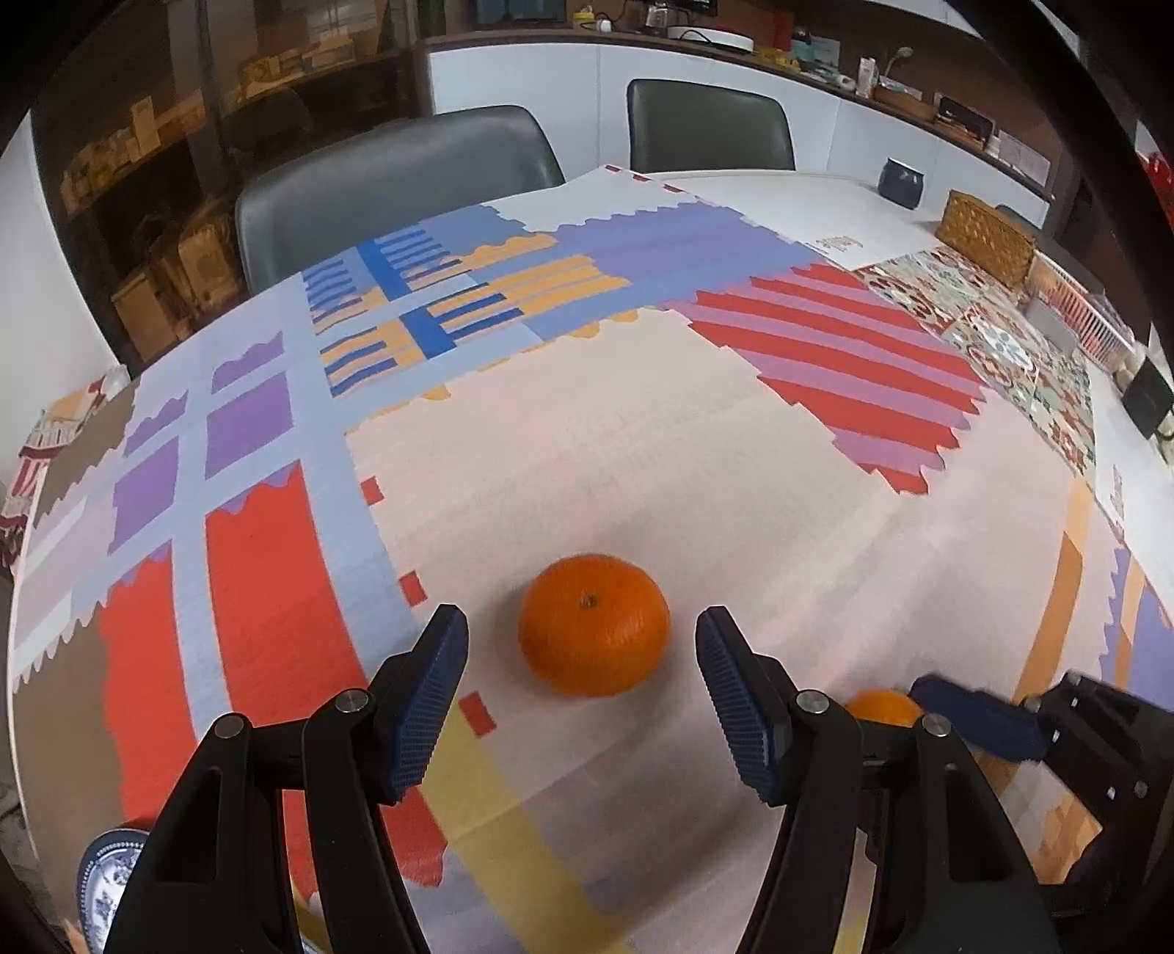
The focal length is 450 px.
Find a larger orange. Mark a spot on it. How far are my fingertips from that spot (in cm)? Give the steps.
Where the fingertips would meet: at (581, 616), depth ~ 13.1 cm
Larger orange: at (593, 635), depth ~ 10.5 cm
Forward = object depth - fingertip depth = 10.5 - 13.1 = -2.6 cm
Right of the fingertips ~ 0.3 cm
Down from the fingertips ~ -0.2 cm
Total distance = sqrt(forward**2 + right**2 + down**2) = sqrt((-2.6)**2 + 0.3**2 + (-0.2)**2) = 2.6 cm
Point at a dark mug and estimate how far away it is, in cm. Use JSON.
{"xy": [902, 181], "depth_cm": 50.4}
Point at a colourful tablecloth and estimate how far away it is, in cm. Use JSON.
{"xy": [660, 454], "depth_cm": 18.0}
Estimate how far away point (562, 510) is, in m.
0.165
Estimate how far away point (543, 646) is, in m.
0.108
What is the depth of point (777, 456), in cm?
17.9
